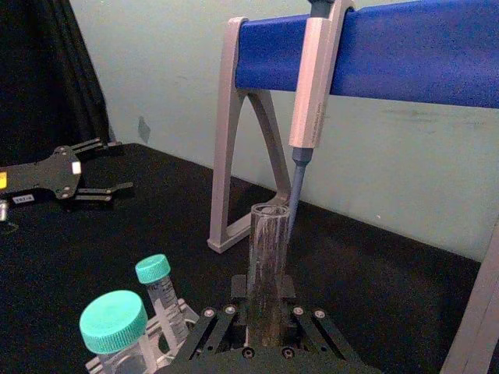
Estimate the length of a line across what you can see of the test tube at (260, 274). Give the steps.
True size ≈ 1.6 cm
Edges: (248, 274), (283, 276)
Size in pixels = sqrt((283 - 248)^2 + (276 - 274)^2) = 35 px
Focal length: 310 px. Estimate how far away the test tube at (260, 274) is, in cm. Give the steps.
Distance from the camera = focal length * true size / size in pixels = 310 * 1.6 / 35 = 14.2 cm
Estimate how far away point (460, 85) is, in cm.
20.1
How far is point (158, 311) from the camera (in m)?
0.216
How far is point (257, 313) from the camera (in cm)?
13.9
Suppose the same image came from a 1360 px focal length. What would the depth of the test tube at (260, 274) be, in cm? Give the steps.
Distance from the camera = focal length * true size / size in pixels = 1360 * 1.6 / 35 = 62.2 cm
